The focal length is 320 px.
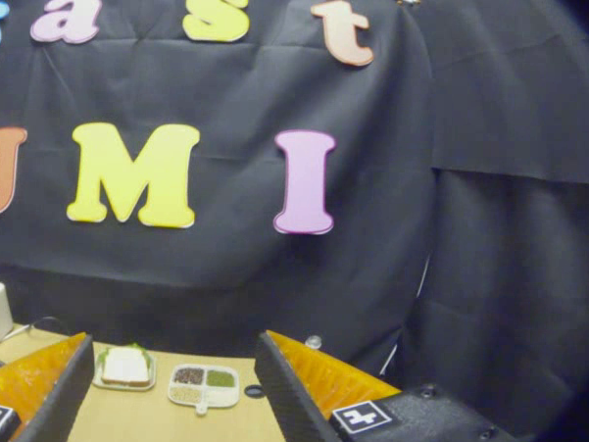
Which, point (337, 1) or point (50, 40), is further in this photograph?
point (337, 1)

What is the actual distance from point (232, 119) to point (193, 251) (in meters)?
0.43

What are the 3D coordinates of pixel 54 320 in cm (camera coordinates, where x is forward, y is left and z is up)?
(69.8, 68.6, -36.0)

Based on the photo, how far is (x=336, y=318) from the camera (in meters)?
0.96

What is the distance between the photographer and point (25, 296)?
662 mm

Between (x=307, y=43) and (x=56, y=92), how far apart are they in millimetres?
777

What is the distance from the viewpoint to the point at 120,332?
78.7 centimetres

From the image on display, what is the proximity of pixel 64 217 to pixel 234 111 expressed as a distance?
1.946 ft

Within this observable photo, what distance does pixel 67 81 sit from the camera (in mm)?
663

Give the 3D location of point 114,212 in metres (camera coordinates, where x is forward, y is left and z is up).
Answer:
(0.751, 0.482, 0.028)

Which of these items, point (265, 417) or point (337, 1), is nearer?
point (265, 417)

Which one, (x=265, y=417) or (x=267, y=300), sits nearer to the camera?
(x=265, y=417)

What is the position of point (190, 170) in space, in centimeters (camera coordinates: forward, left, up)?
(79.9, 27.2, 15.6)

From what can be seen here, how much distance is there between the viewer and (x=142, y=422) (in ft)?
1.47

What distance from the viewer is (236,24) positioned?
782 millimetres

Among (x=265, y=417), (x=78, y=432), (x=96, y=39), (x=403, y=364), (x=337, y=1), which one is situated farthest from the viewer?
(x=403, y=364)

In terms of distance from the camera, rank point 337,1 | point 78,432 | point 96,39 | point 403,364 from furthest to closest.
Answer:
point 403,364 > point 337,1 > point 96,39 > point 78,432

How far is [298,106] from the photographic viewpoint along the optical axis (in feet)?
2.78

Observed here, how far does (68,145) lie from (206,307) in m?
0.67

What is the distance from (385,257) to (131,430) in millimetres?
843

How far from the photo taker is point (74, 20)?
0.63 metres

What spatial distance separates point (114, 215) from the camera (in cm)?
75.3

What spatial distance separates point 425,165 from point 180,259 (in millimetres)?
818
